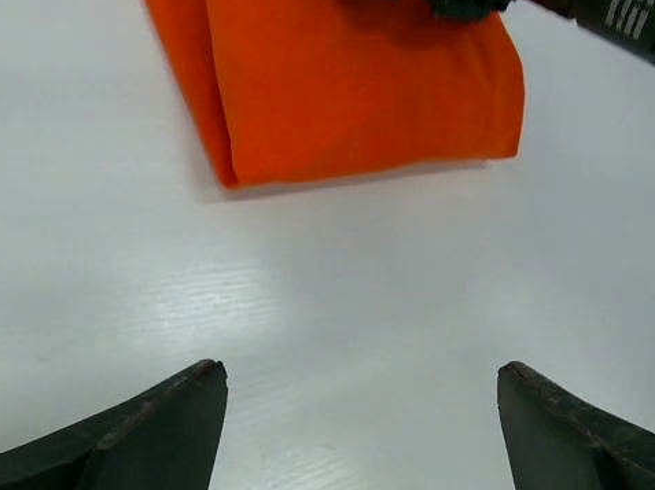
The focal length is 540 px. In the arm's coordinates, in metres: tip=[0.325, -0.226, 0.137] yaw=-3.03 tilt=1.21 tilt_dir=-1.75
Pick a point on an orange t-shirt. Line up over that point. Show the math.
Orange t-shirt: at (315, 77)
Spot straight below the gripper: (212, 395)
Gap right in the image ≈ 0.026 m
Gap up in the image ≈ 0.151 m
Image right, in the arm's axes = (cos(yaw), sin(yaw)) = (cos(-3.03), sin(-3.03)) = (-0.994, -0.111)
Image up, in the arm's axes = (-sin(yaw), cos(yaw)) = (0.111, -0.994)
Move = gap right * image right + gap up * image up = 0.026 * (-0.994, -0.111) + 0.151 * (0.111, -0.994) = (-0.009, -0.153) m
Goal = tip + move = (0.325, -0.226) + (-0.009, -0.153) = (0.316, -0.379) m
Length of the move = sqrt((-0.009)^2 + (-0.153)^2) = 0.153 m
Lined up already (within 0.02 m)? 0.153 >= 0.02, so no
